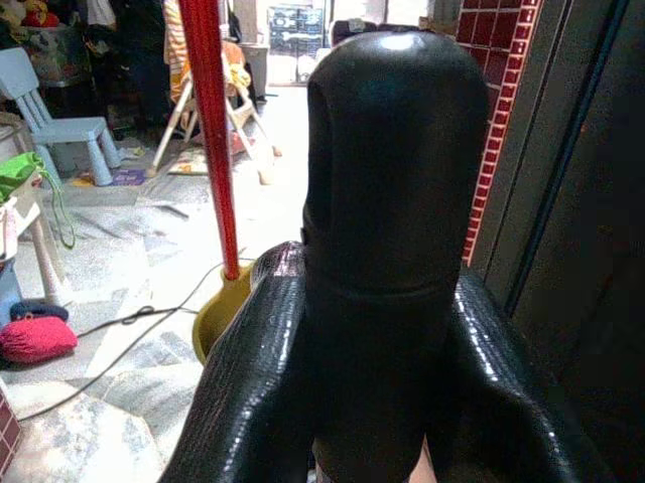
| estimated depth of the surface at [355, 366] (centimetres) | 6.2 |
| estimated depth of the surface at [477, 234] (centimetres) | 71.8 |
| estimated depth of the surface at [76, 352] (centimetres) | 108.4 |
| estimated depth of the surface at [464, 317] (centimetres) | 6.5 |
